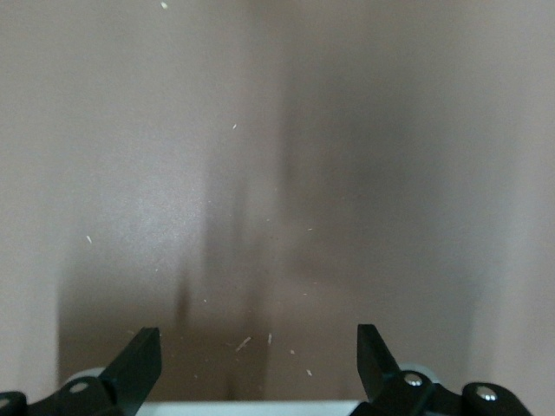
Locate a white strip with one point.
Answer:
(251,407)

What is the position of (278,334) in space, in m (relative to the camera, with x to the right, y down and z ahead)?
(-0.001, 0.104, 0.285)

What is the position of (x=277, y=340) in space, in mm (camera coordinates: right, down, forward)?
(-3, 109, 285)

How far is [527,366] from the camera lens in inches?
12.44

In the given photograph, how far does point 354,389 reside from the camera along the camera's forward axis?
11.70 inches

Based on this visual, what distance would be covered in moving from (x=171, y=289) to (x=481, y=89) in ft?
1.019

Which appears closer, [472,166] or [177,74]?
[177,74]

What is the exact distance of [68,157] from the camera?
0.252 m

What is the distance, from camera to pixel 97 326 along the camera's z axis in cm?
26.6

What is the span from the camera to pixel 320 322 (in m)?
0.288

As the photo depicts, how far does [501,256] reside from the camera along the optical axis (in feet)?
0.994

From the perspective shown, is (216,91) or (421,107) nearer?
(216,91)

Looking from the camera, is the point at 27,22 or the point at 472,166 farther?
the point at 472,166

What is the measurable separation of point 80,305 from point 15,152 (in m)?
0.126

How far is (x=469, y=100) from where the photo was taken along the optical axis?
286mm

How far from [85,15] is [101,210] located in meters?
0.144

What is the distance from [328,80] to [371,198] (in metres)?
0.103

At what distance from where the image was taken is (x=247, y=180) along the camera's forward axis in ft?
0.886
